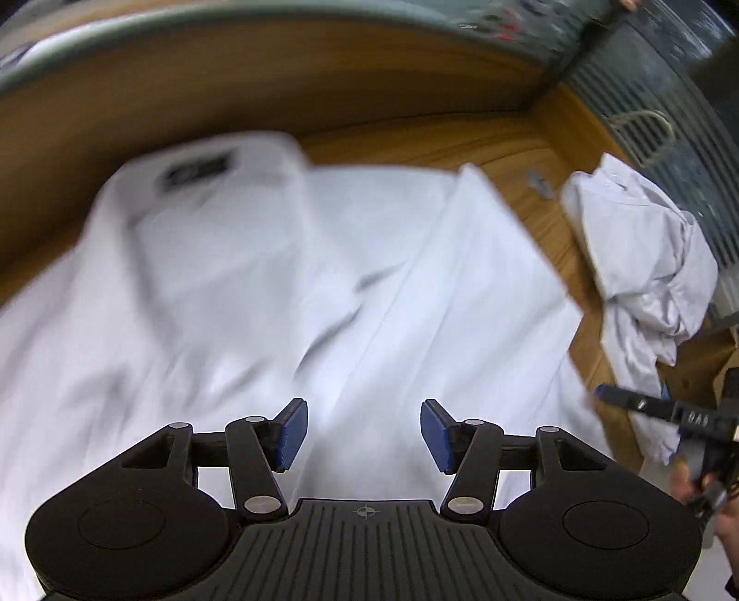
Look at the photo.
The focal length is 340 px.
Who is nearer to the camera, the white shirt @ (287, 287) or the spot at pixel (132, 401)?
spot at pixel (132, 401)
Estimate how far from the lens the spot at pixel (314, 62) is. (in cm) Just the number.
22.4
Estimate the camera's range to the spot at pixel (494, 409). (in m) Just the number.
0.262
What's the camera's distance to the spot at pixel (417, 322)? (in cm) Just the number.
26.6
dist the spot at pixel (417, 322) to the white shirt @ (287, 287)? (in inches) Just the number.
4.0
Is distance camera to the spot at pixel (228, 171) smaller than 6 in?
no
